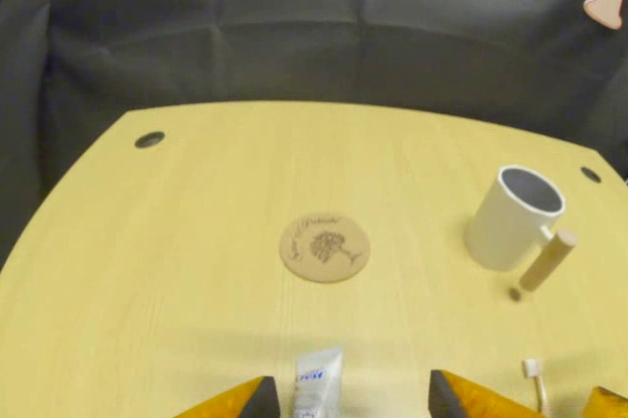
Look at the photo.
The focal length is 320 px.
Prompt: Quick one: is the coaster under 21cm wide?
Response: yes

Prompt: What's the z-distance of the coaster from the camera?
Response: 34.8cm

